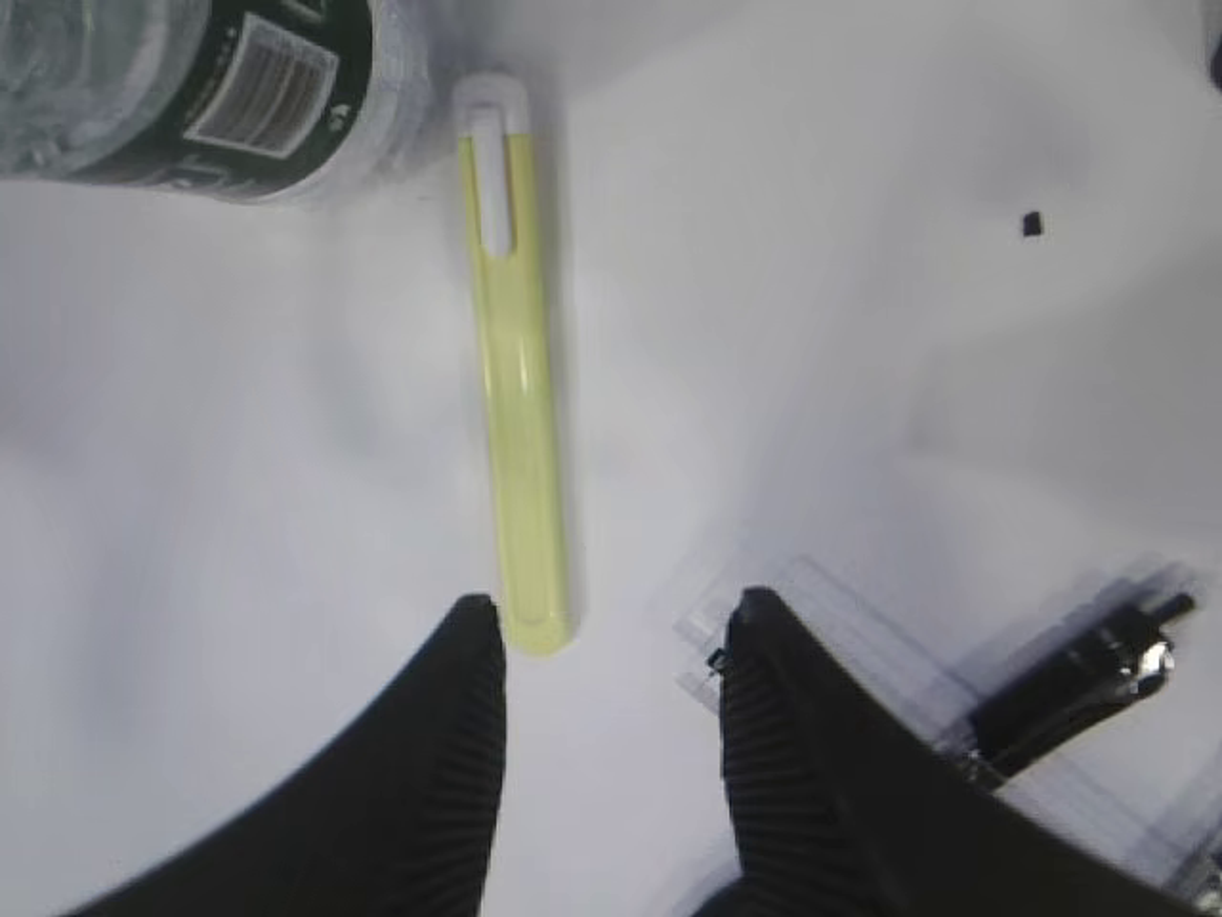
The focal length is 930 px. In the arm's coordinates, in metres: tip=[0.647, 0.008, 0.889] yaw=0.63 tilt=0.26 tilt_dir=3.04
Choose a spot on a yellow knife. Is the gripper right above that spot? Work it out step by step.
Yellow knife: at (489, 100)
Going straight down, the gripper lands at: (678, 434)
Offset right in the picture ≈ -0.041 m
Offset up in the picture ≈ 0.071 m
Picture right, in the arm's axes = (cos(yaw), sin(yaw)) = (cos(0.63), sin(0.63)) = (0.808, 0.589)
Picture up, in the arm's axes = (-sin(yaw), cos(yaw)) = (-0.589, 0.808)
Move = offset right × picture right + offset up × picture up = -0.041 × (0.808, 0.589) + 0.071 × (-0.589, 0.808) = (-0.075, 0.033) m
Target = tip + move = (0.647, 0.008) + (-0.075, 0.033) = (0.572, 0.041) m
Length of the move = √((-0.075)² + 0.033²) = 0.082 m
Lined up (within 0.02 m)? 0.082 ≥ 0.02, so no
